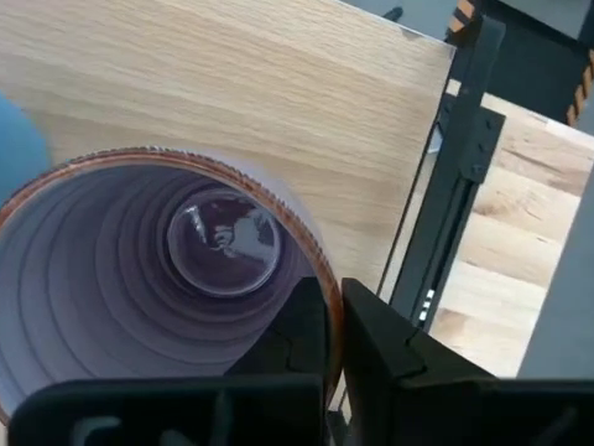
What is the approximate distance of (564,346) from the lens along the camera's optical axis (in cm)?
137.3

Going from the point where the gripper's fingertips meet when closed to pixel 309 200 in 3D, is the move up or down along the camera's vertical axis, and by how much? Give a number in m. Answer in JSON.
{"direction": "up", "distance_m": 0.031}

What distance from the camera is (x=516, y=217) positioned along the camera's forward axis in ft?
1.235

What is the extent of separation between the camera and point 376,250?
20.9cm

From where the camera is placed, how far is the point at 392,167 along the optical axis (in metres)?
0.205

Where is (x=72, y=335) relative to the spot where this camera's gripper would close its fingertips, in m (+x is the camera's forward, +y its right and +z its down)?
(0.012, -0.079, 0.014)

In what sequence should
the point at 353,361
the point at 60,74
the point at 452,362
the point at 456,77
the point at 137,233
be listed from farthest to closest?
the point at 456,77
the point at 60,74
the point at 137,233
the point at 353,361
the point at 452,362

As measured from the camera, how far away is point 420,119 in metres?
0.204

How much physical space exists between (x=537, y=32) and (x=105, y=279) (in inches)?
59.05

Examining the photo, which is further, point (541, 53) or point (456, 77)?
point (541, 53)

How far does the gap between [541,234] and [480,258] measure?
0.221 ft

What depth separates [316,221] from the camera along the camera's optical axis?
203mm

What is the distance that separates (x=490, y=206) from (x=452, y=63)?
20.6cm

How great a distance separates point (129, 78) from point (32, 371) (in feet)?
0.432

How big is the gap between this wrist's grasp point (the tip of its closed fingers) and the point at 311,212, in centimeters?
9.6

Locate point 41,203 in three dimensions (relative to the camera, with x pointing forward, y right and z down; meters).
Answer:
(0.098, -0.062, -0.005)

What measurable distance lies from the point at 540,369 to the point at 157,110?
1585 millimetres

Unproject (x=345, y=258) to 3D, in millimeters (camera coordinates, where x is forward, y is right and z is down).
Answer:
(207, 25, 18)

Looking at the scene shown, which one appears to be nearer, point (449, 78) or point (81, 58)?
point (81, 58)

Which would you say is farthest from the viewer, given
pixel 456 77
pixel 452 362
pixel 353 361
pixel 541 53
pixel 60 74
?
pixel 541 53

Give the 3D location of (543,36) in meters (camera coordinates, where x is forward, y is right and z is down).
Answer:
(1.242, 0.769, -0.580)

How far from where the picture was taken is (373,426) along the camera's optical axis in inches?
2.94

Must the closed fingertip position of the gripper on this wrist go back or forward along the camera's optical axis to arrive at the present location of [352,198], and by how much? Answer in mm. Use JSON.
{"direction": "forward", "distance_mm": 95}

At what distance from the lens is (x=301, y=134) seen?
0.197 metres

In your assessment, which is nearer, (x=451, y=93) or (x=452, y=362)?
(x=452, y=362)

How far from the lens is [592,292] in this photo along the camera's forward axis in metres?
1.367

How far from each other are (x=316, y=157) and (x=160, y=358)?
0.378ft
